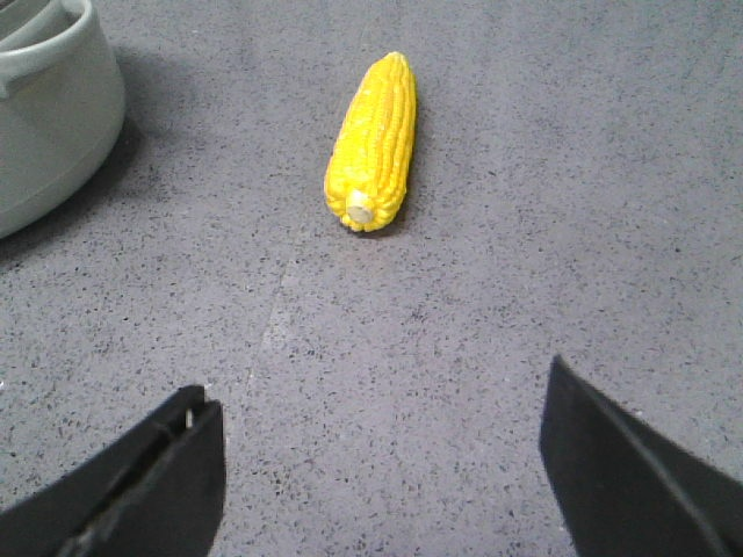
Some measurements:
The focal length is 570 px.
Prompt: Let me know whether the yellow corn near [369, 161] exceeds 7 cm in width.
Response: No.

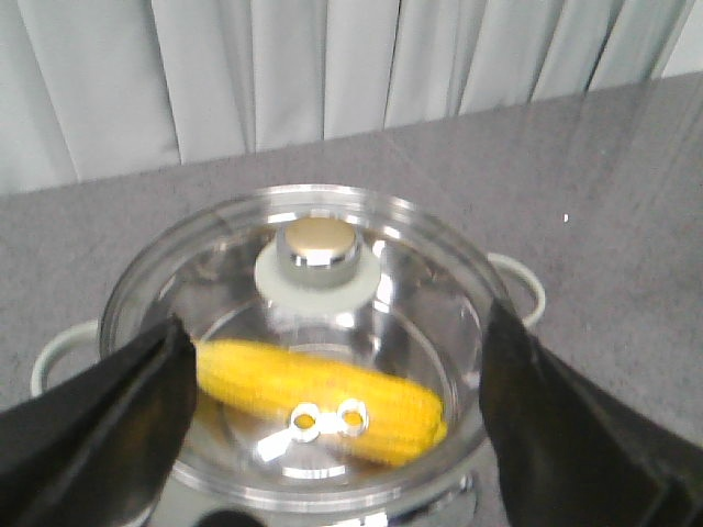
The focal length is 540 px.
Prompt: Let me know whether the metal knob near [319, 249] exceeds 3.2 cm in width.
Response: Yes.

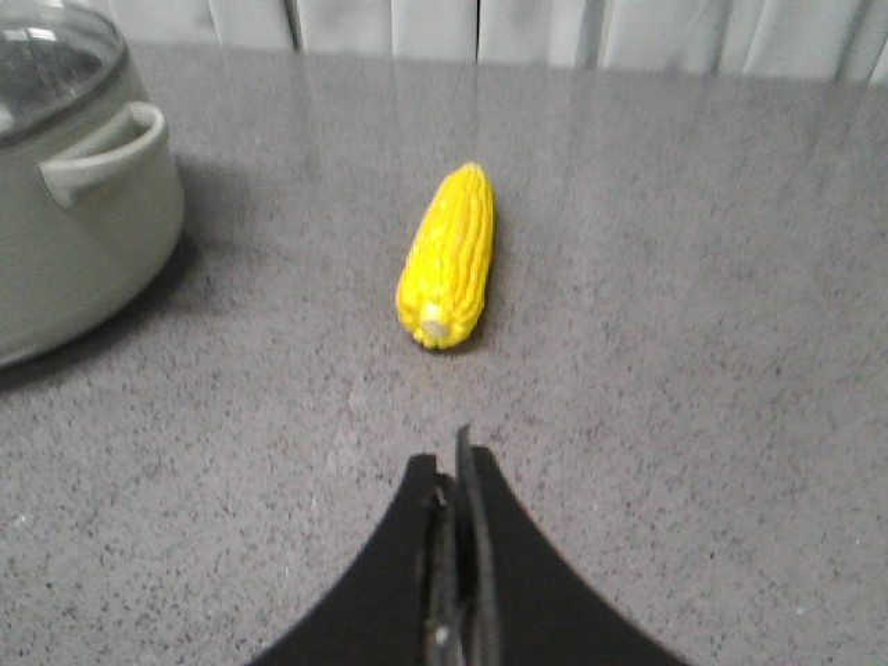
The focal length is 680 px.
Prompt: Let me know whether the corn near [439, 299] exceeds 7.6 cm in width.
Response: No.

